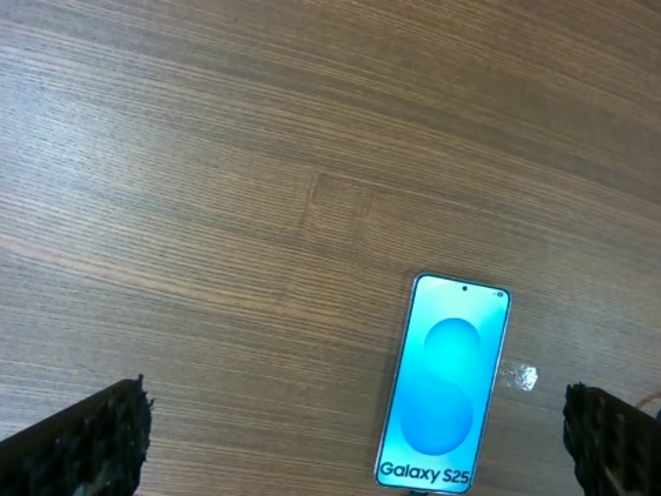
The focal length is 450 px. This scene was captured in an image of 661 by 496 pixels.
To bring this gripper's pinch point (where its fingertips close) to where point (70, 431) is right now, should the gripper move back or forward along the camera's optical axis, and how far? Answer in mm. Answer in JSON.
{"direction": "back", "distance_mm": 20}

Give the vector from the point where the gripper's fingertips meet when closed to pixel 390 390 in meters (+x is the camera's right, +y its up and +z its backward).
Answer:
(0.034, -0.063, -0.206)

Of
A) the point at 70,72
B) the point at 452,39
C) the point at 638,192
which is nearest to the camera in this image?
the point at 70,72

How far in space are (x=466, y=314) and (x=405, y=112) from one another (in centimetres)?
14.2

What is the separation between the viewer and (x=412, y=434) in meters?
0.296

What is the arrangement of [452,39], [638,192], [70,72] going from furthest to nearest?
[638,192], [452,39], [70,72]

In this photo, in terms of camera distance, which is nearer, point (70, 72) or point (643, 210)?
point (70, 72)

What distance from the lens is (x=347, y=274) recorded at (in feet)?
0.967

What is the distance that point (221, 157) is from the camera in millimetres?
284

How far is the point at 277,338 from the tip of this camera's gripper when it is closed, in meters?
0.202

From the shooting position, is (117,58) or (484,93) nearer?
(117,58)

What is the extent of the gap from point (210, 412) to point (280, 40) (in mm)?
239

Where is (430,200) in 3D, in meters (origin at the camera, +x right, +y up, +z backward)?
(0.068, 0.032, -0.299)

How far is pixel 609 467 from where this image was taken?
7.9 cm

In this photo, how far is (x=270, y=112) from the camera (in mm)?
286

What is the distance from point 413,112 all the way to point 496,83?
6.4cm

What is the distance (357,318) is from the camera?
297 millimetres

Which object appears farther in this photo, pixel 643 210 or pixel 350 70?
pixel 643 210

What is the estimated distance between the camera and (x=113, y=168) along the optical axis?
0.908 ft

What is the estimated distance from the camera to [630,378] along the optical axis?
0.322 metres

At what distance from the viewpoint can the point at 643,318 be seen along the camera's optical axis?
1.055 ft

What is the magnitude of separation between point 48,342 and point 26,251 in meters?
0.055

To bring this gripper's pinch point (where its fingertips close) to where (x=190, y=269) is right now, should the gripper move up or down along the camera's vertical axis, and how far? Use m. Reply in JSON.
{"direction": "up", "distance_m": 0.021}

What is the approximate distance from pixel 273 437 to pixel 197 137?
0.197 metres

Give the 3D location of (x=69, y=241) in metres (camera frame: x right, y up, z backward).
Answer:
(-0.154, 0.004, -0.276)

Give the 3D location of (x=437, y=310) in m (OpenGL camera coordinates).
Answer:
(0.072, -0.042, -0.294)

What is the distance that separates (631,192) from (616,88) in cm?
7.7
